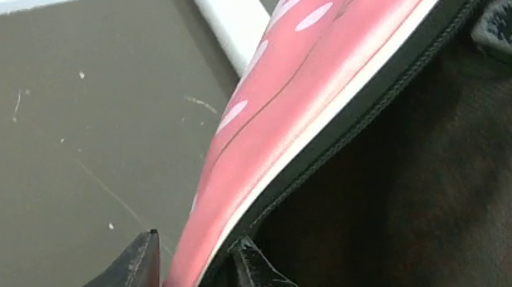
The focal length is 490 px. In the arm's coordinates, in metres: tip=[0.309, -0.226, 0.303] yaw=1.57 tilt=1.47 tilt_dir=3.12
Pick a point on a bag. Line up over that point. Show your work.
Bag: at (378, 46)
Spot straight below the gripper: (191, 242)
Gap right in the image ≈ 0.033 m
Gap up in the image ≈ 0.020 m
Image right, in the arm's axes = (cos(yaw), sin(yaw)) = (cos(1.57), sin(1.57)) = (0.001, 1.000)
Image up, in the arm's axes = (-sin(yaw), cos(yaw)) = (-1.000, 0.001)
Move = gap right × image right + gap up × image up = 0.033 × (0.001, 1.000) + 0.020 × (-1.000, 0.001) = (-0.020, 0.033) m
New position = tip + move = (0.309, -0.226) + (-0.020, 0.033) = (0.289, -0.193) m
Distance to move = √((-0.020)² + 0.033²) = 0.039 m
Lined up already (within 0.02 m)? 0.039 ≥ 0.02, so no
